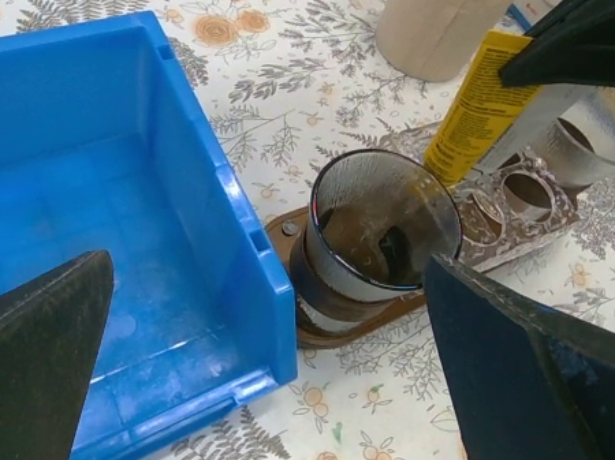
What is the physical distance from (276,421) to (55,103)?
25.4 cm

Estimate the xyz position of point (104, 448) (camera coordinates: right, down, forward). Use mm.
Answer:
(-102, 110, 268)

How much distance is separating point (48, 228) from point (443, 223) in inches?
10.29

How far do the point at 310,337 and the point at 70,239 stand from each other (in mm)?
178

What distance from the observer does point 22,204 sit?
0.363 metres

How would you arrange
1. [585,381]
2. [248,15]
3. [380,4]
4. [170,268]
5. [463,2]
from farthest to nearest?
[380,4] → [248,15] → [463,2] → [170,268] → [585,381]

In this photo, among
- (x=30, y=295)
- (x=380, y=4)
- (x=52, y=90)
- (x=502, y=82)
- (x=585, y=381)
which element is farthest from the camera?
(x=380, y=4)

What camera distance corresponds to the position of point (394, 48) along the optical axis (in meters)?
0.513

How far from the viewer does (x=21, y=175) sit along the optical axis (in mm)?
371

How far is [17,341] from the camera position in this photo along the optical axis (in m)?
0.093

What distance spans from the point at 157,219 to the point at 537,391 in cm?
33.1

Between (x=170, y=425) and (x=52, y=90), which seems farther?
(x=52, y=90)

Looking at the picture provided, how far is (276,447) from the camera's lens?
0.345 meters

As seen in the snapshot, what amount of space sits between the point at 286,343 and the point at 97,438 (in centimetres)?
13.3

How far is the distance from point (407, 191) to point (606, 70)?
113 millimetres

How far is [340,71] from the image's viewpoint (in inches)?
19.88

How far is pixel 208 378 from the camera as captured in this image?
349 mm

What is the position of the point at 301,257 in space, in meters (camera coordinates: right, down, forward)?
(-0.004, 0.015, 0.303)

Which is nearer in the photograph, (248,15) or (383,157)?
(383,157)

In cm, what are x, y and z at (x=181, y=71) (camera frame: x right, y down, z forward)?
(-7.6, -9.6, 31.5)

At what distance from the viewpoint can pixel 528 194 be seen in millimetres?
355

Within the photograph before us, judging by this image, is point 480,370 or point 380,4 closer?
point 480,370

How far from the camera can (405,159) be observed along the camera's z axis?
296mm
